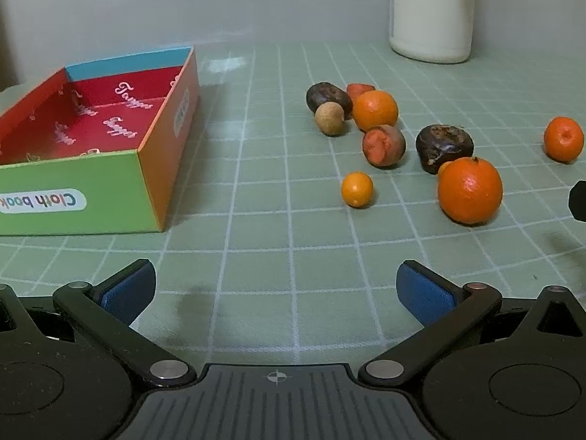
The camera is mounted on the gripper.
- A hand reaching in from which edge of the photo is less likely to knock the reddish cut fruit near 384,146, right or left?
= left
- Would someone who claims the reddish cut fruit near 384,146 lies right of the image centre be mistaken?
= no
